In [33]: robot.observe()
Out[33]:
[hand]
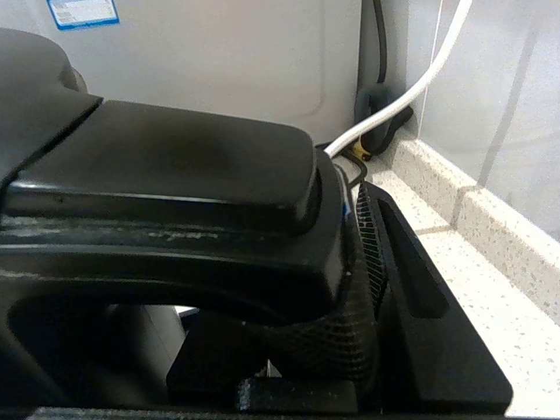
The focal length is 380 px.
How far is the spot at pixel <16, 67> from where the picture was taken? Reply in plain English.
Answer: From the lens, the spot at pixel <16, 67> is about 8.0 centimeters away.
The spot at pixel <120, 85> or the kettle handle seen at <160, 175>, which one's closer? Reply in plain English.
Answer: Of the two, the kettle handle seen at <160, 175> and the spot at pixel <120, 85>, the one nearest the camera is the kettle handle seen at <160, 175>.
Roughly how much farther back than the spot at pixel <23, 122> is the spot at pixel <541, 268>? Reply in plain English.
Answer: The spot at pixel <541, 268> is more remote from the camera than the spot at pixel <23, 122> by 20.0 centimeters.
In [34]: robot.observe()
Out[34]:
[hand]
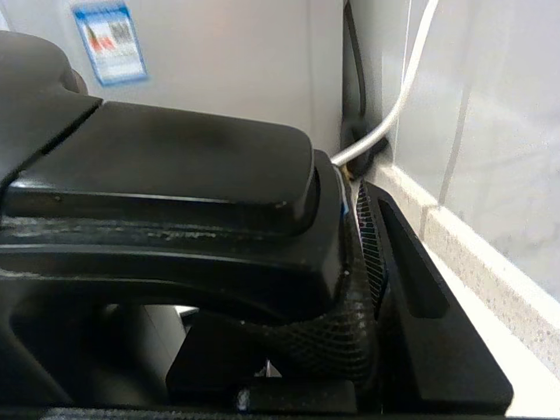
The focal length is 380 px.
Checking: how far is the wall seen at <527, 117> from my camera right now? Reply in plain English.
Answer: Seen from the camera, the wall seen at <527, 117> lies at a depth of 27.4 centimeters.
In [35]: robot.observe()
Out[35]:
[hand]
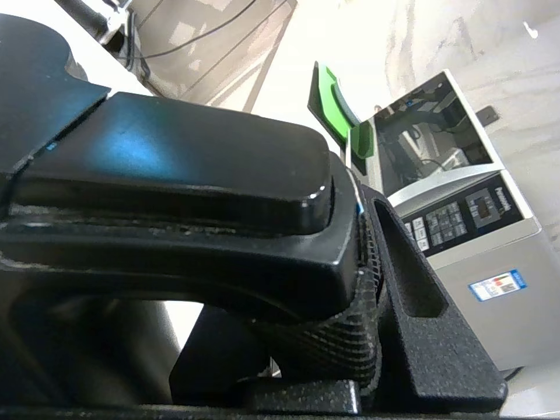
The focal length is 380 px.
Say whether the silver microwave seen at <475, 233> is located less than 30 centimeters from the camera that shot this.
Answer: Nope
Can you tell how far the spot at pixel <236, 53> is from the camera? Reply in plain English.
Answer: The range from the camera to the spot at pixel <236, 53> is 153.6 centimeters.
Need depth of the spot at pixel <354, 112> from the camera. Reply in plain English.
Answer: Relative to the camera, the spot at pixel <354, 112> sits at a depth of 104.0 centimeters.
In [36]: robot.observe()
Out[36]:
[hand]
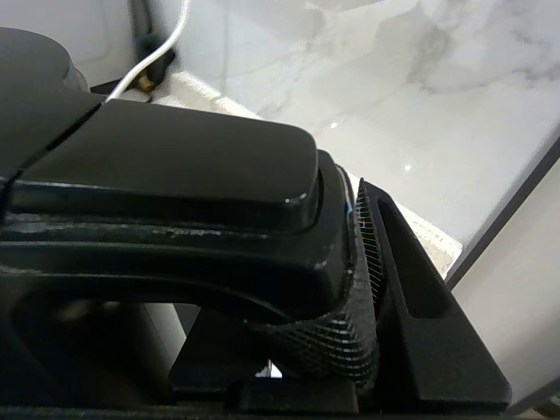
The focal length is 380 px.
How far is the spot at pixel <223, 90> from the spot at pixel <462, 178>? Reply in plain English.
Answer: distance from the spot at pixel <223, 90> to the spot at pixel <462, 178> is roughly 35.8 centimeters
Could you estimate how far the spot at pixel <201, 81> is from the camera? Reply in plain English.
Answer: The distance between the lens and the spot at pixel <201, 81> is 58.8 centimeters.
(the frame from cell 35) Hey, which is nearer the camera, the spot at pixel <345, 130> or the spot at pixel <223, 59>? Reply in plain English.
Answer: Out of the spot at pixel <345, 130> and the spot at pixel <223, 59>, closest to the camera is the spot at pixel <345, 130>.
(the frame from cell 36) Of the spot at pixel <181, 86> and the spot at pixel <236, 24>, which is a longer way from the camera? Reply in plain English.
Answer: Comparing the spot at pixel <181, 86> with the spot at pixel <236, 24>, the object at greater depth is the spot at pixel <181, 86>.
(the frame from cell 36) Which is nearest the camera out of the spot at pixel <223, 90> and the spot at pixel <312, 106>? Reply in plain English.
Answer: Depth-wise, of the spot at pixel <223, 90> and the spot at pixel <312, 106>, the nearer is the spot at pixel <312, 106>.
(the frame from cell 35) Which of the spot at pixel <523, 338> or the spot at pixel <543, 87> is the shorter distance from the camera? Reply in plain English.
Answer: Of the spot at pixel <523, 338> and the spot at pixel <543, 87>, the camera is closer to the spot at pixel <523, 338>.
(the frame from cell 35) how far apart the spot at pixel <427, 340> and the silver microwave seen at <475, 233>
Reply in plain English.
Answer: The actual distance between the spot at pixel <427, 340> and the silver microwave seen at <475, 233> is close to 46.9 centimeters.
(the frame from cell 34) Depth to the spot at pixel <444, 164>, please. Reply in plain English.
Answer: Seen from the camera, the spot at pixel <444, 164> lies at a depth of 37.3 centimeters.
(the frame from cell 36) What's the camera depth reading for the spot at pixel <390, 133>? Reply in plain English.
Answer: Judging by eye, the spot at pixel <390, 133> is 40.7 centimeters from the camera.
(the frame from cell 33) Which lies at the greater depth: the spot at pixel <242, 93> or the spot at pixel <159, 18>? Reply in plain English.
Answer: Between the spot at pixel <242, 93> and the spot at pixel <159, 18>, the greater distance from the camera belongs to the spot at pixel <242, 93>.
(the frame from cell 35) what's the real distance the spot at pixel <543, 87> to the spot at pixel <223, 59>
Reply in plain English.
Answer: The actual distance between the spot at pixel <543, 87> and the spot at pixel <223, 59> is close to 115.8 centimeters.
